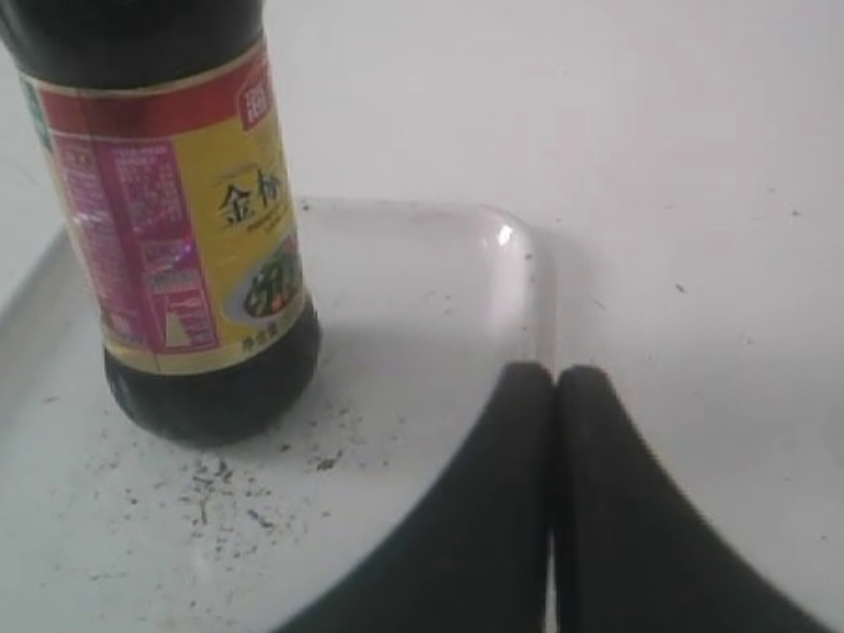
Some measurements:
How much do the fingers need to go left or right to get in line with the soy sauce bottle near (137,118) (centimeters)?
left 10.0
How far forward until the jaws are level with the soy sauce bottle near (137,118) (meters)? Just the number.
0.118
